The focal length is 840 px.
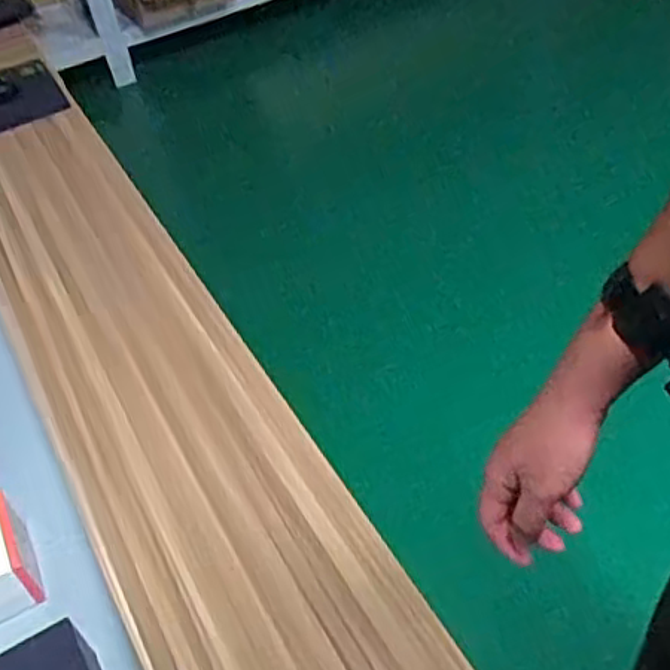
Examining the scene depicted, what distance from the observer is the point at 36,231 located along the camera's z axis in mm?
1284

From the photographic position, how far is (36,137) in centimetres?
135.8

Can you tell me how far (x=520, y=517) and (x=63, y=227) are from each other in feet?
3.137

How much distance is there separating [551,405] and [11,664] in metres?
0.380

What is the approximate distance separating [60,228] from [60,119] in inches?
8.03

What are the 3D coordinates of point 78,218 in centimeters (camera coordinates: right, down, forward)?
(-39.2, -17.7, 130.1)

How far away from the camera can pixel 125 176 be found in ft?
3.932

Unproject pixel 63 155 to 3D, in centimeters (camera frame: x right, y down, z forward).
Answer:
(-42.0, -27.6, 132.4)

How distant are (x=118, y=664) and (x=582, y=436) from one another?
369 millimetres

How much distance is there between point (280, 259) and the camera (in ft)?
2.604

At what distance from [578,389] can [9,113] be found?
126.0 cm

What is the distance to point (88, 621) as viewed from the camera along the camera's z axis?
0.625 m

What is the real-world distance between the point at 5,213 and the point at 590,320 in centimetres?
102.1

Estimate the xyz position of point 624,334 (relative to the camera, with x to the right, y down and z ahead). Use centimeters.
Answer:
(17.5, 0.0, 51.1)

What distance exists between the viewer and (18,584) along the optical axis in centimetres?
58.8

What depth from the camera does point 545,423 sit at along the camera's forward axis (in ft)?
1.775

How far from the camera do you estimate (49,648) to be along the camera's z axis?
1.729 ft

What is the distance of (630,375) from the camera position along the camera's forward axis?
52.3 cm
